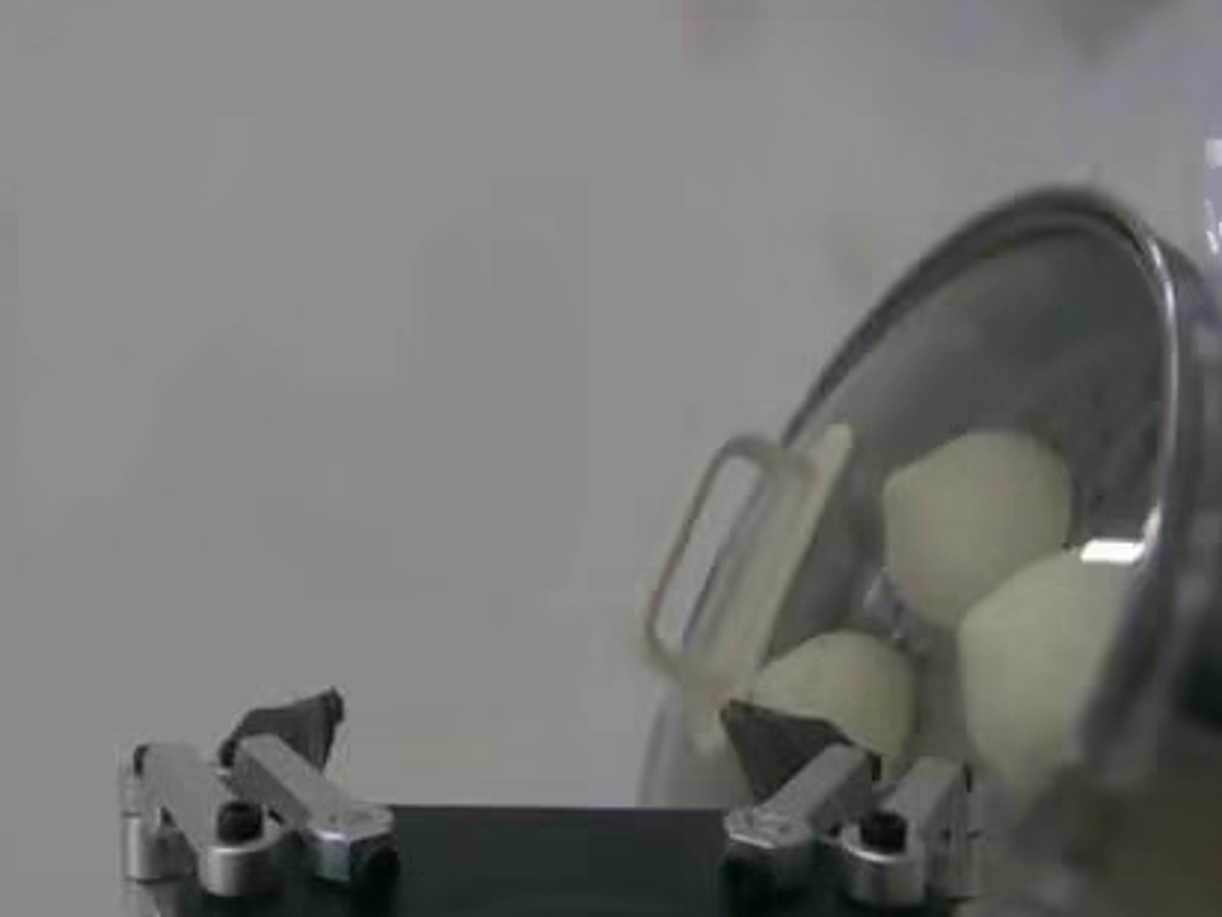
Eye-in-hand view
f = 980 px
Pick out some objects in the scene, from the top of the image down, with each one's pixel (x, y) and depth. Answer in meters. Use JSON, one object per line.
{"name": "white round ball", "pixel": [962, 517], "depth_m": 0.373}
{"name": "white round ball", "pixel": [864, 687], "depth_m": 0.401}

